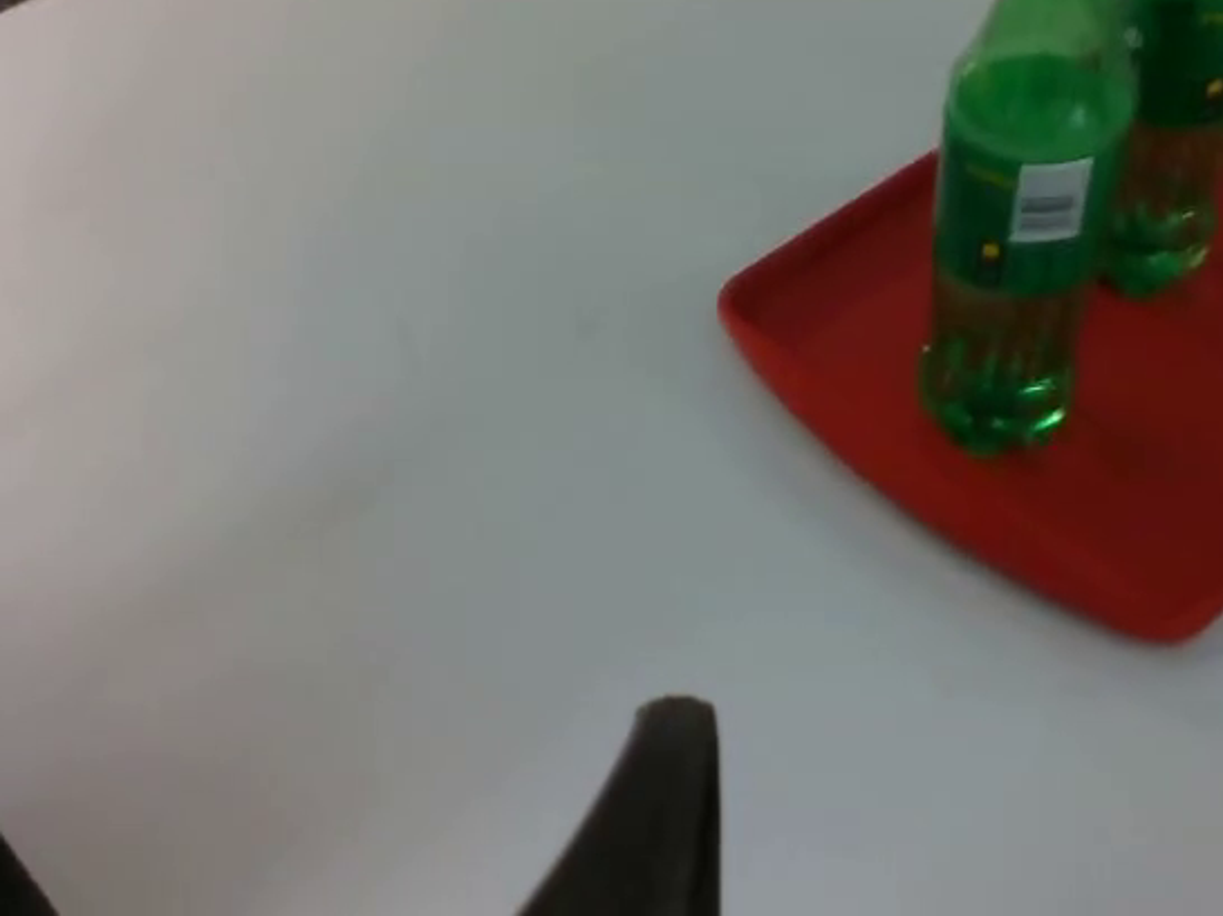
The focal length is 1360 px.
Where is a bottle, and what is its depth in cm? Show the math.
Position in the image: (1042, 86)
Edges: (944, 128), (1119, 167)
Size in the image = sqrt((1119 - 944)**2 + (167 - 128)**2) = 179 px
True size ~ 6.0 cm
Distance from the camera = focal length * true size / size in the image = 1360 * 6.0 / 179 = 45.6 cm
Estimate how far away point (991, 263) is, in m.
0.485
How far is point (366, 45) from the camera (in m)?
0.795
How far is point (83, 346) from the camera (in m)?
0.641
